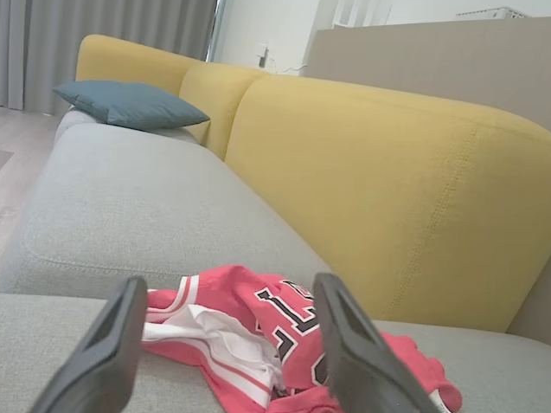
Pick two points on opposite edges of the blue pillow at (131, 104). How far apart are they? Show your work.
True span ≈ 63.5 cm
Endpoints: (56, 92), (208, 117)
Apparent span = sqrt((208 - 56)^2 + (117 - 92)^2) = 154 px
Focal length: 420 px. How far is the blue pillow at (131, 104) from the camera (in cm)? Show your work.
Distance = focal length * true span / apparent span = 420 * 63.5 / 154 = 173.2 cm
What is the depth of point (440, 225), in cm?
65.6
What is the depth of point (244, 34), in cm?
267.5
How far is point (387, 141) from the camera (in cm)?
76.3
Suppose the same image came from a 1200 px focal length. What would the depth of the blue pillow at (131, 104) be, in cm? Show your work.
Distance = focal length * true span / apparent span = 1200 * 63.5 / 154 = 494.8 cm
